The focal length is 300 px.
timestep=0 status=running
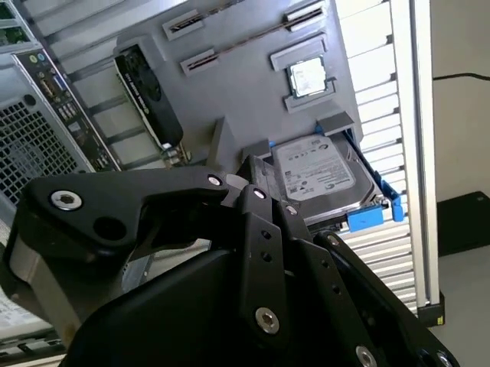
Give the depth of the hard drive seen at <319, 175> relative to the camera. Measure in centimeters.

about 28.0 centimeters

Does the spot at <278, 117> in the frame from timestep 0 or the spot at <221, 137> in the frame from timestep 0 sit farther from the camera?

the spot at <278, 117> in the frame from timestep 0

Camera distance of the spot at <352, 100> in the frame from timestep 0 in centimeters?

about 33.3 centimeters

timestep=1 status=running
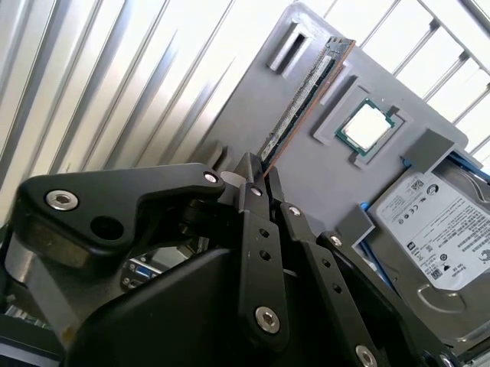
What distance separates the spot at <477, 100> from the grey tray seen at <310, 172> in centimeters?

about 15.7 centimeters

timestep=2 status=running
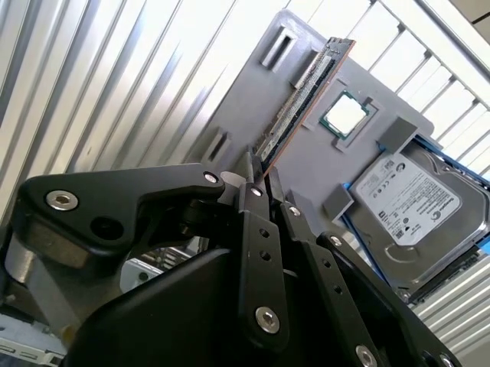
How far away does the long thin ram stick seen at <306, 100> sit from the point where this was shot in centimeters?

about 13.6 centimeters

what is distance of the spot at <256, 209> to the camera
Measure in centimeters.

about 10.7 centimeters

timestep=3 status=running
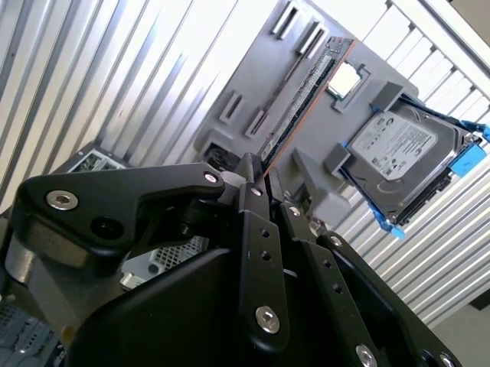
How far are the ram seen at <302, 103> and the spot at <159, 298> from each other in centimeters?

about 10.4 centimeters

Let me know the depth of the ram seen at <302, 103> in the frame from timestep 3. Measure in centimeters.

about 13.6 centimeters

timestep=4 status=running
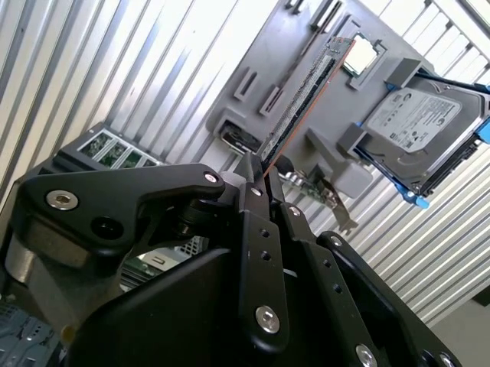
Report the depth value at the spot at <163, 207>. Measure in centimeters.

about 9.2 centimeters

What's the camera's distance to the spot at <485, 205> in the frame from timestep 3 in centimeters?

about 46.3 centimeters

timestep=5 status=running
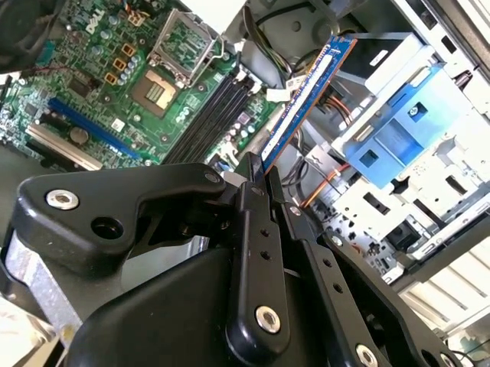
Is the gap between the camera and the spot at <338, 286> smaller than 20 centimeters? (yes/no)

yes

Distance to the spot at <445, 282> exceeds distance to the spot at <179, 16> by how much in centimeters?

about 21.7 centimeters

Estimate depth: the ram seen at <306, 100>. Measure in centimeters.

about 15.0 centimeters

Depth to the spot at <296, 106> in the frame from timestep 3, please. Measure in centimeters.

about 14.1 centimeters

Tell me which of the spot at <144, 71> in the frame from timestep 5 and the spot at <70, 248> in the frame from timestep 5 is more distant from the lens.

the spot at <144, 71> in the frame from timestep 5

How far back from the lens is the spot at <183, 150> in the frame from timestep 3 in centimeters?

about 40.0 centimeters

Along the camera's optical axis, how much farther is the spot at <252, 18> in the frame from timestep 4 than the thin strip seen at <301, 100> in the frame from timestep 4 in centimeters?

about 20.2 centimeters

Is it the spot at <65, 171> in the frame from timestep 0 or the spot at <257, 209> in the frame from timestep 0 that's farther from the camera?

the spot at <65, 171> in the frame from timestep 0

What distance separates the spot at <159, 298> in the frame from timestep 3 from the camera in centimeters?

about 6.4 centimeters

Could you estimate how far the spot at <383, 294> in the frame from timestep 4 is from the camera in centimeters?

about 9.4 centimeters

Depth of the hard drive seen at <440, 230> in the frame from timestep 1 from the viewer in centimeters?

about 22.2 centimeters

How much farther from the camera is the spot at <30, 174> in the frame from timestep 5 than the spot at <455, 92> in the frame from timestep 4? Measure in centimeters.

7.2 centimeters

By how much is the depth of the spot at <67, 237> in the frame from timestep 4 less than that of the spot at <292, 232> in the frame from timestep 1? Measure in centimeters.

4.6 centimeters

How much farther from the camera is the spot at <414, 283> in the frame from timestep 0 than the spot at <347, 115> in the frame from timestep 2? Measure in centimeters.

19.8 centimeters

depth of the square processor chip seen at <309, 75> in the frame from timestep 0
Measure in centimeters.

about 30.9 centimeters

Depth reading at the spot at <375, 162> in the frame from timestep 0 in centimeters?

about 38.4 centimeters

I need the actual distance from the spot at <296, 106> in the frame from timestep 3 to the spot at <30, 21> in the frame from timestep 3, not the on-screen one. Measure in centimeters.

about 34.8 centimeters

